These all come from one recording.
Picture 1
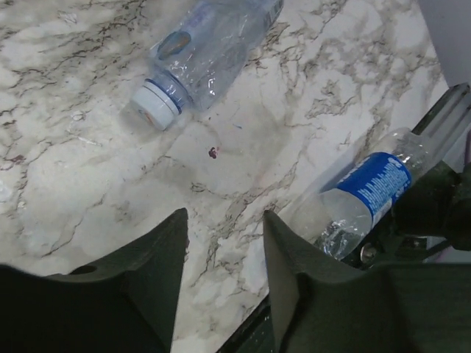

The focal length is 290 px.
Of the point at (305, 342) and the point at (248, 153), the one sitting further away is the point at (248, 153).
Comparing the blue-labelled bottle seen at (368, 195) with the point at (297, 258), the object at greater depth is the blue-labelled bottle seen at (368, 195).
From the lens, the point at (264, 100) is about 0.283 meters away.
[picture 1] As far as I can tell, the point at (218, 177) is 0.252 meters from the camera.
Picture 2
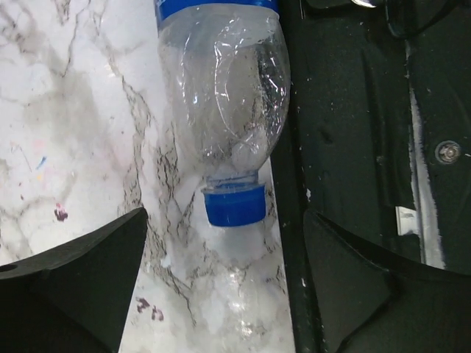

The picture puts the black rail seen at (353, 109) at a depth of 0.157 meters.
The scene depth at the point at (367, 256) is 0.086 meters.
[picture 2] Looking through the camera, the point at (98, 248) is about 0.098 meters away.
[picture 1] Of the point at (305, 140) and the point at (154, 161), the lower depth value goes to the point at (154, 161).
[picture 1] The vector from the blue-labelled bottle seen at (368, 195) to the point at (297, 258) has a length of 0.221 meters.
